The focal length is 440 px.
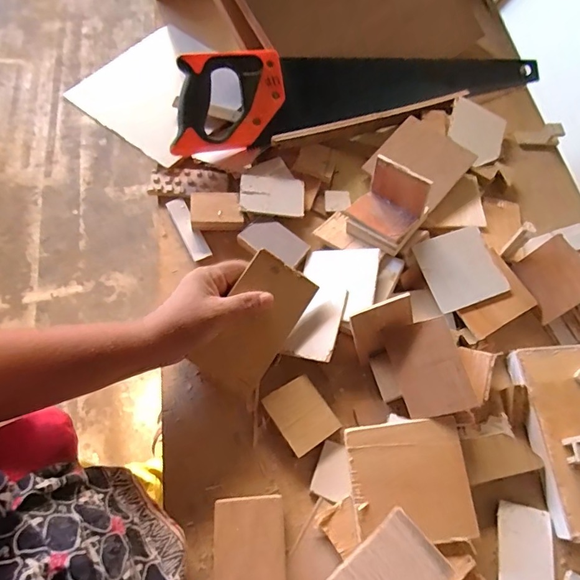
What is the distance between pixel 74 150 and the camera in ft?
5.37

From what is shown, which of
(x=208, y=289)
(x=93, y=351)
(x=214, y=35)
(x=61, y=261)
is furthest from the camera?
(x=61, y=261)

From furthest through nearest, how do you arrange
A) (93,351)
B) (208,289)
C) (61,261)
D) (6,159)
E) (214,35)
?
1. (6,159)
2. (61,261)
3. (214,35)
4. (208,289)
5. (93,351)

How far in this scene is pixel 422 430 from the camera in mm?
401

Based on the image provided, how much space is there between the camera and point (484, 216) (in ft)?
1.72

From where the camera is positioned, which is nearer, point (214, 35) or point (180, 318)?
point (180, 318)

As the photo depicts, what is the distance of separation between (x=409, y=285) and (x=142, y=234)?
3.918 ft

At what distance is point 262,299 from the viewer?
422mm

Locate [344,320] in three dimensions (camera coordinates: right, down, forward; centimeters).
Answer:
(5.6, 3.2, 44.6)

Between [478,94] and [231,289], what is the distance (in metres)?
0.46

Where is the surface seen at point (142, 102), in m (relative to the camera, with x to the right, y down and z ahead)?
(-0.266, -0.339, 0.789)

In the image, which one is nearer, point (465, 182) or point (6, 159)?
point (465, 182)

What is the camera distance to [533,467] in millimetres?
407

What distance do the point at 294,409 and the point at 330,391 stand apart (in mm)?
46

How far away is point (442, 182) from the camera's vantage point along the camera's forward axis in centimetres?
51.8

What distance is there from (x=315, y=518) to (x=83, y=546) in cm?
18.9

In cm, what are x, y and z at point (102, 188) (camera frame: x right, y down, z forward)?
(-68.3, -37.0, 158.7)

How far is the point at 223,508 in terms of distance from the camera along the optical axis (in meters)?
0.39

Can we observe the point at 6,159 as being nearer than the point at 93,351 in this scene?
No

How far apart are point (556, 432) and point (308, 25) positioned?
1.914ft

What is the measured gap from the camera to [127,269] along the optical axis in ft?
4.74

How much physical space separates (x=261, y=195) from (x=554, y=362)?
0.36 meters

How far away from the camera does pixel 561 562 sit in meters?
0.40
